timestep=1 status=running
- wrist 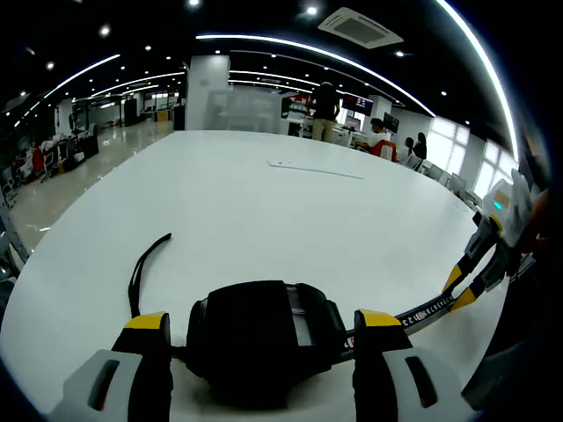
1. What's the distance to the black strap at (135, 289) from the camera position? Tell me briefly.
It's about 13.4 cm away.
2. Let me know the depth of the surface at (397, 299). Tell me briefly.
Somewhere near 16.9 cm.
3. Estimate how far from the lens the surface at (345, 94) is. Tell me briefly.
Somewhere near 415.7 cm.
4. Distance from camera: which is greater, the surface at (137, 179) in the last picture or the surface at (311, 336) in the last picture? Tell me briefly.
My answer is the surface at (137, 179) in the last picture.
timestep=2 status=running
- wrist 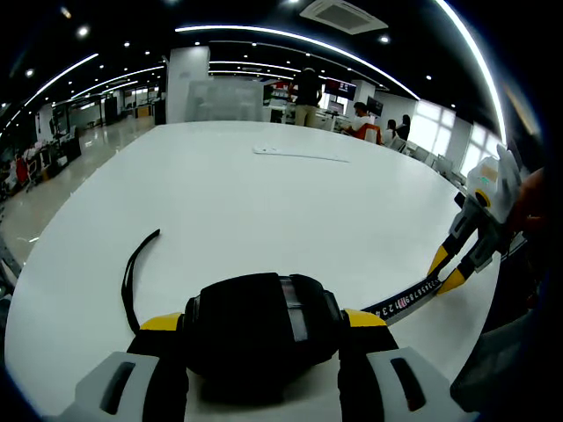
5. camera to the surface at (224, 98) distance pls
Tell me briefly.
About 94.2 cm.
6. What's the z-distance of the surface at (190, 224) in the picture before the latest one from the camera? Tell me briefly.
Around 23.0 cm.
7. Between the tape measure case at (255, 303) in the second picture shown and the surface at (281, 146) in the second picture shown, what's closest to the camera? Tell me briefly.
the tape measure case at (255, 303) in the second picture shown
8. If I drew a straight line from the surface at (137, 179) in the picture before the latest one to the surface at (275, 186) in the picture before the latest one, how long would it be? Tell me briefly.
approx 29.9 cm
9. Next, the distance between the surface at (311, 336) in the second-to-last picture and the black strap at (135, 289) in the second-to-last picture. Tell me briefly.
Straight line: 16.0 cm.
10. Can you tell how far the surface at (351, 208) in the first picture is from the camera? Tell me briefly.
33.2 cm.
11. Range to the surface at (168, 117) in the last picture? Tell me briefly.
It's 412.4 cm away.
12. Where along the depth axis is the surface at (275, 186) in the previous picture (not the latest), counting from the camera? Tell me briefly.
Roughly 35.8 cm from the viewpoint.
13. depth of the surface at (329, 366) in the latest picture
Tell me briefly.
Roughly 11.0 cm.
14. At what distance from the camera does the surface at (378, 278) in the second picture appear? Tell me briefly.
It's roughly 18.6 cm from the lens.
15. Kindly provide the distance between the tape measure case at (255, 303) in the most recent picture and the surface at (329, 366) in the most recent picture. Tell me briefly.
About 10.2 cm apart.
